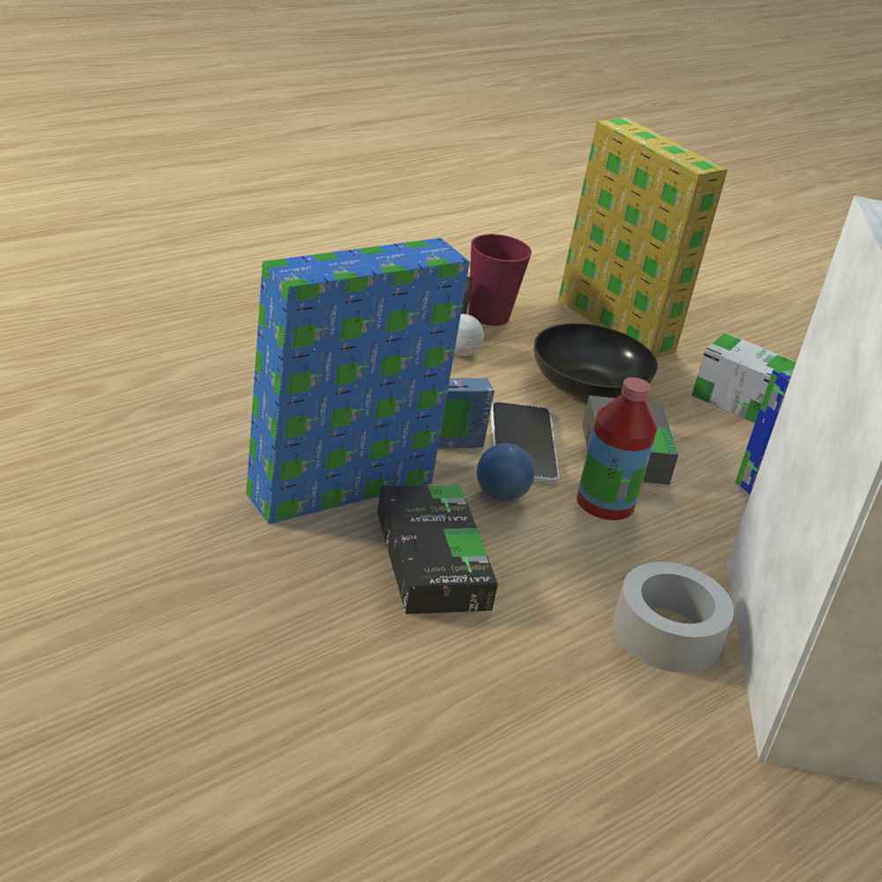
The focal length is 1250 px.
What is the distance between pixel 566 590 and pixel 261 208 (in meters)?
0.965

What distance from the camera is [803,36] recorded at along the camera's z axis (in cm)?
345.5

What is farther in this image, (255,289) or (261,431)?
(255,289)

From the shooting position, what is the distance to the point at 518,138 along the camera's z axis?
2.451 meters

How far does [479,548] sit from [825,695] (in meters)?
0.375

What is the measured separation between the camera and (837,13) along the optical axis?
374.7cm

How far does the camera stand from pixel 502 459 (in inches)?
55.17

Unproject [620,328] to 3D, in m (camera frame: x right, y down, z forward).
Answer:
(0.258, -0.162, 1.799)

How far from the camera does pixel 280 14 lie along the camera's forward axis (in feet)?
9.572

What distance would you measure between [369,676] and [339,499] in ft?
0.854

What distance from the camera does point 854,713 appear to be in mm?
1115

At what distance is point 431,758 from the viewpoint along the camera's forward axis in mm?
1104

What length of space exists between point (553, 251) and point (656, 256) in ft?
1.138

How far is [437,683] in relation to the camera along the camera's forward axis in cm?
118.3

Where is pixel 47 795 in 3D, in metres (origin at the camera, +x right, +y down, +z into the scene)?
(-0.319, 0.287, 1.014)

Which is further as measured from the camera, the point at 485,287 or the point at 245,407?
the point at 485,287

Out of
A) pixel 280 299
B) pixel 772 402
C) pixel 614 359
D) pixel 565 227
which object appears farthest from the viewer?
pixel 565 227

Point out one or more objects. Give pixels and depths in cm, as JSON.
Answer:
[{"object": "box", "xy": [467, 413], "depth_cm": 149.0}]
